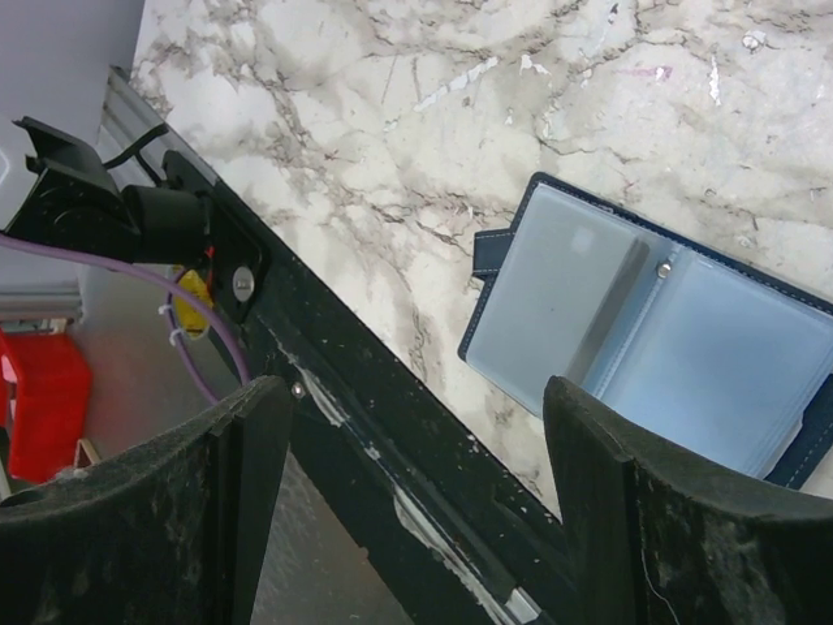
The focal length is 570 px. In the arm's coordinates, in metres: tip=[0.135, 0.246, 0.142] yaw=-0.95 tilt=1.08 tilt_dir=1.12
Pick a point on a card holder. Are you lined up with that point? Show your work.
Card holder: pixel (724, 358)
Going straight down, the gripper lands at: (611, 362)
Gap right in the image ≈ 0.044 m
Gap up in the image ≈ 0.003 m
Image right, in the arm's axes = (cos(yaw), sin(yaw)) = (cos(-0.95), sin(-0.95)) = (0.582, -0.813)
Image up, in the arm's axes = (-sin(yaw), cos(yaw)) = (0.813, 0.582)
Move = gap right × image right + gap up × image up = 0.044 × (0.582, -0.813) + 0.003 × (0.813, 0.582) = (0.028, -0.034) m
Goal = tip + move = (0.135, 0.246) + (0.028, -0.034) = (0.163, 0.212) m
Length of the move = √(0.028² + (-0.034)²) = 0.044 m
Lined up (within 0.02 m)? 0.044 ≥ 0.02, so no
